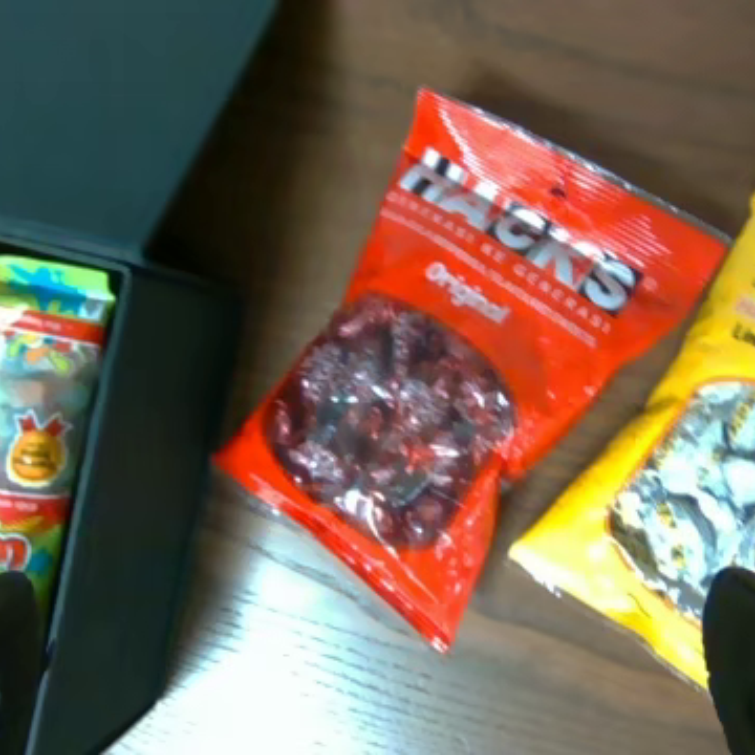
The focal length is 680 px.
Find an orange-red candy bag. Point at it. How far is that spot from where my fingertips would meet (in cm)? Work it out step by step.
Where the fingertips would meet: pixel (359, 624), depth ≈ 9.5 cm
Orange-red candy bag: pixel (531, 269), depth ≈ 22.7 cm
Ahead = object depth − fingertip depth = 22.7 − 9.5 = 13.2 cm
Right of the fingertips ≈ 5.7 cm
Down from the fingertips ≈ -7.0 cm
Total distance = √(ahead² + right² + down²) = √(13.2² + 5.7² + (-7.0)²) = 16.0 cm
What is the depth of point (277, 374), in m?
0.28
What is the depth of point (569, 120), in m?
0.25
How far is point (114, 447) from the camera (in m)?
0.21
